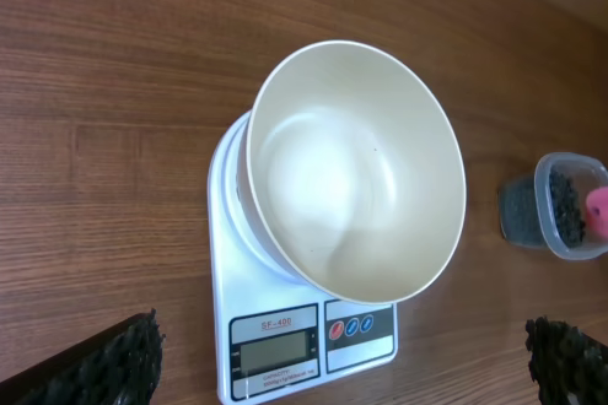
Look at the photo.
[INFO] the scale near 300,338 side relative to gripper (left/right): Left
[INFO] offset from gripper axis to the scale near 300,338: Left 1.6 in, then down 5.9 in
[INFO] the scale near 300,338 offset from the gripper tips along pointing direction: 5.7 in
